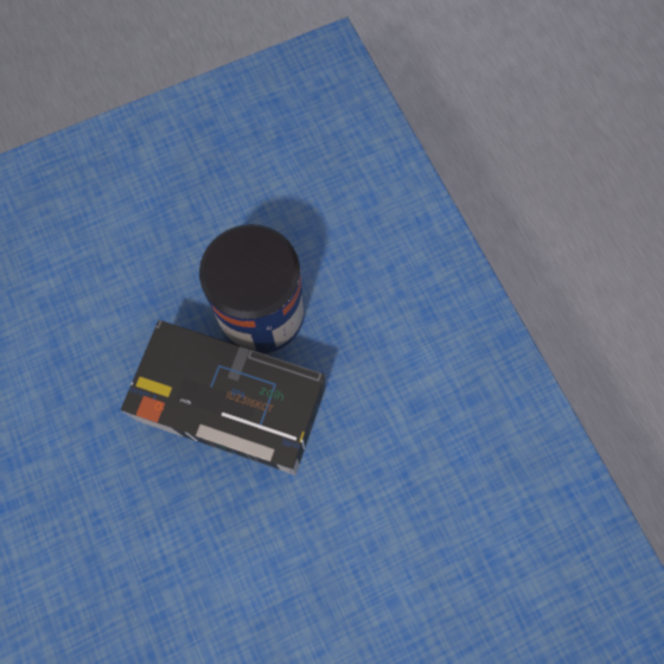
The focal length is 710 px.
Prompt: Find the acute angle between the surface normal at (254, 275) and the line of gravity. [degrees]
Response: 0

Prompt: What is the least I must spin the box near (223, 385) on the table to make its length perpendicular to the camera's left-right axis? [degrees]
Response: 73

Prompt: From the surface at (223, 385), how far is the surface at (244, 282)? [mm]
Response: 86

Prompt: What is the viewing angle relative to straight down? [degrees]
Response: 16

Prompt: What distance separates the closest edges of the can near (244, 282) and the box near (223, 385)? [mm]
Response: 9

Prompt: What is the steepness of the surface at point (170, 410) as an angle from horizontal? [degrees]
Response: 0

